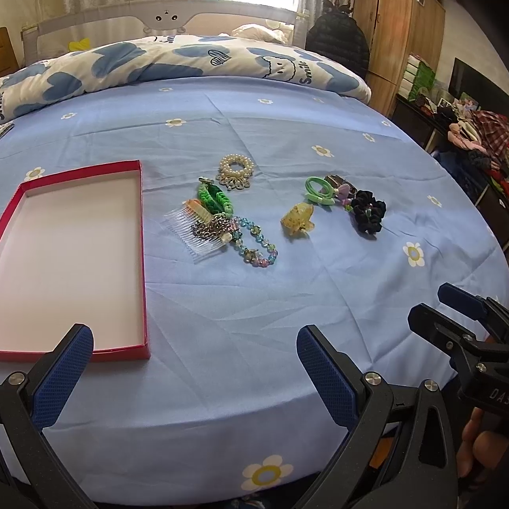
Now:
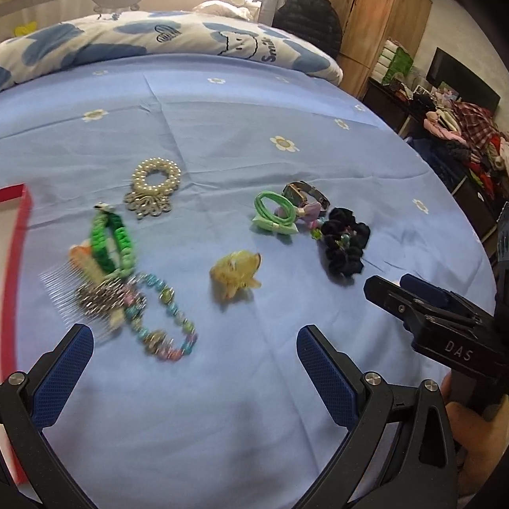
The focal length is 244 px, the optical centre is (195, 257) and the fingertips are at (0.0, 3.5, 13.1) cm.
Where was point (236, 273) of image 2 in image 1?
[299, 216]
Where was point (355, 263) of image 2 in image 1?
[375, 223]
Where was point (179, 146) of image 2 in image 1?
[248, 149]
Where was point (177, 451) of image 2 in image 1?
[270, 323]
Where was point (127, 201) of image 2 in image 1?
[219, 179]
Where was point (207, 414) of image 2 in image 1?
[289, 299]
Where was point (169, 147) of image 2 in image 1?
[241, 149]
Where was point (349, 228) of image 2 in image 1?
[371, 205]
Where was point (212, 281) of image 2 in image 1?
[282, 226]
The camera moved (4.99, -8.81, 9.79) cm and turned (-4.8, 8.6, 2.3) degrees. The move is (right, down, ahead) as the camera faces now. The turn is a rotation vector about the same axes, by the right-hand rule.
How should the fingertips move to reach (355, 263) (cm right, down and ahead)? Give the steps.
Match in image 1: (375, 223)
Lens distortion: too large to triangulate
Depth: about 21.1 cm
Right of the camera: about 16.4 cm
Down from the camera: about 0.6 cm
Offset = (right, down, depth) - fingertips = (16.4, 0.6, 21.1) - (0.0, 3.5, 13.1) = (16.4, -2.9, 8.0) cm
Between the fingers? no
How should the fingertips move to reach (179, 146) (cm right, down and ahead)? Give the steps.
Match in image 1: (248, 149)
Lens distortion: too large to triangulate
Depth: about 31.3 cm
Right of the camera: about -2.1 cm
Down from the camera: about -15.3 cm
Offset = (right, down, depth) - fingertips = (-2.1, -15.3, 31.3) - (0.0, 3.5, 13.1) = (-2.1, -18.8, 18.2) cm
Between the fingers? no
